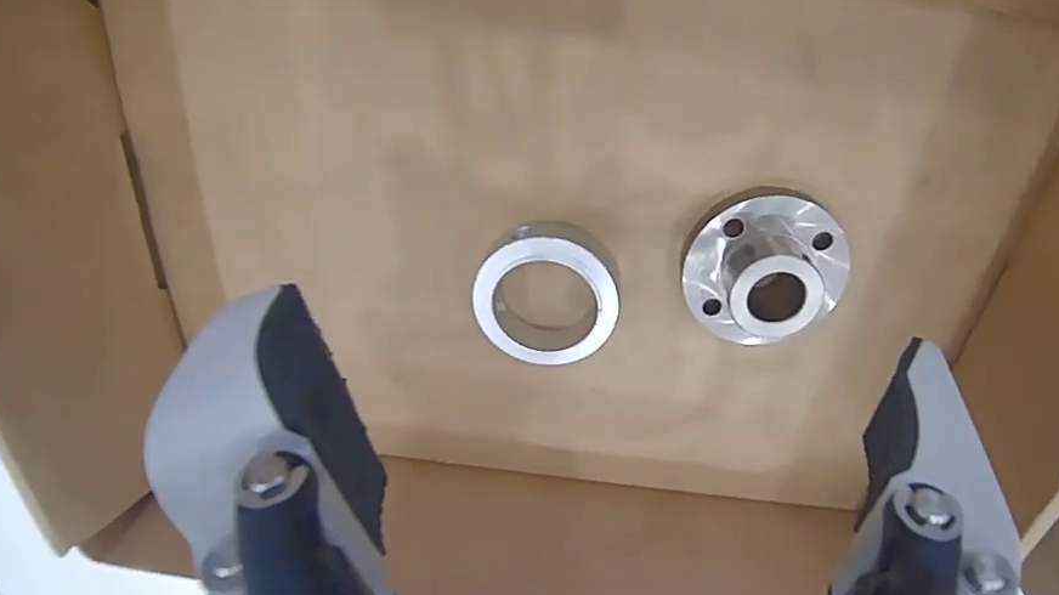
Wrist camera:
Let's figure out how wide the flanged hub at [765, 268] is. Reply in plain English. Somewhere near 5.6 cm.
